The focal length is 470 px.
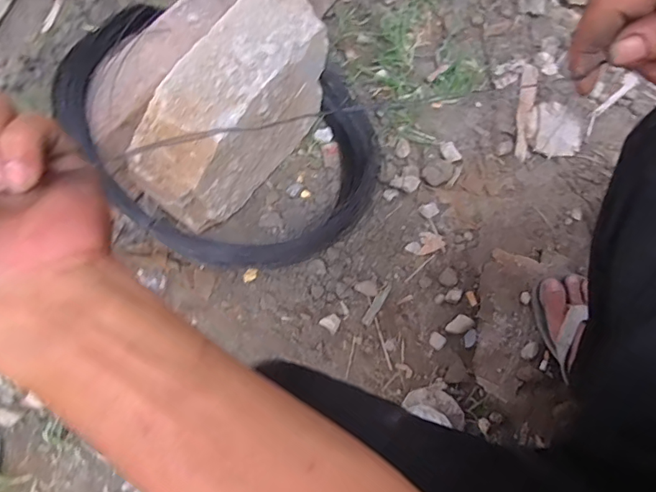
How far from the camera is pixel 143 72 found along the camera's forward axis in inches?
23.51

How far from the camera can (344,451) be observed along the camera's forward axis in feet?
0.740

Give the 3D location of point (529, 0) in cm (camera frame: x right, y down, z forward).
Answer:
(33.5, -40.9, 76.3)

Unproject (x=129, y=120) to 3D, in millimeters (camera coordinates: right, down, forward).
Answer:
(-241, -154, 585)

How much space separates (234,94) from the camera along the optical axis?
1.719 feet

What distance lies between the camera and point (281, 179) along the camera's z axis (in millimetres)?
714

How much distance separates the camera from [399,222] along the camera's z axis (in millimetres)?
667

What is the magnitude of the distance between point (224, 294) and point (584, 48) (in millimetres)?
551

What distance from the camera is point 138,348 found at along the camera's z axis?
0.201m

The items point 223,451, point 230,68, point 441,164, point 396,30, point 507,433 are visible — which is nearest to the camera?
point 223,451

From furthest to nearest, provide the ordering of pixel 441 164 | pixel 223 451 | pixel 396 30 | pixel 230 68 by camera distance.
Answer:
pixel 396 30
pixel 441 164
pixel 230 68
pixel 223 451

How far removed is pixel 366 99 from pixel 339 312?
13.22 inches

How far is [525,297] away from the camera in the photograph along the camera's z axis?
0.636 metres

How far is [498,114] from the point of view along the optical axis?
725mm

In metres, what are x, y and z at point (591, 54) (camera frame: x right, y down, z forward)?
(0.127, -0.092, 0.220)

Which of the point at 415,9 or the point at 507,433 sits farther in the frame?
the point at 415,9

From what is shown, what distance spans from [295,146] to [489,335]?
1.271 feet

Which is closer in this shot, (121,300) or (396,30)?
(121,300)

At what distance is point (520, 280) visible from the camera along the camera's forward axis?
0.641 metres

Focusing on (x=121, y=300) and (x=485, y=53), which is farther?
(x=485, y=53)

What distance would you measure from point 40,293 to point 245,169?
43.5 centimetres

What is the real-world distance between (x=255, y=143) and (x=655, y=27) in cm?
45.3

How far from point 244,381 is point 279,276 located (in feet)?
1.458
